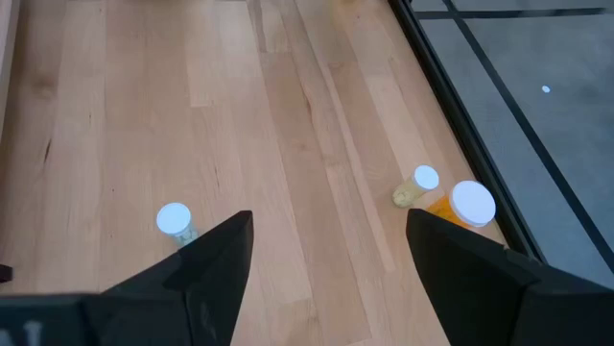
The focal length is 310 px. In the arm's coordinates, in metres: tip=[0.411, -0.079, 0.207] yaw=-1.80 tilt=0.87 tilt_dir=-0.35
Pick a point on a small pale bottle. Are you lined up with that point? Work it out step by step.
Small pale bottle: at (419, 185)
Going straight down, the gripper lands at: (285, 298)
Offset right in the image ≈ 0.125 m
Offset up in the image ≈ 0.102 m
Image right, in the arm's axes = (cos(yaw), sin(yaw)) = (cos(-1.80), sin(-1.80)) = (-0.227, -0.974)
Image up, in the arm's axes = (-sin(yaw), cos(yaw)) = (0.974, -0.227)
Move = offset right * image right + offset up * image up = 0.125 * (-0.227, -0.974) + 0.102 * (0.974, -0.227) = (0.071, -0.145) m
Target = tip + move = (0.411, -0.079) + (0.071, -0.145) = (0.482, -0.224) m
Distance to move = sqrt(0.071^2 + (-0.145)^2) = 0.161 m
Lined up (within 0.02 m)? 0.161 >= 0.02, so no
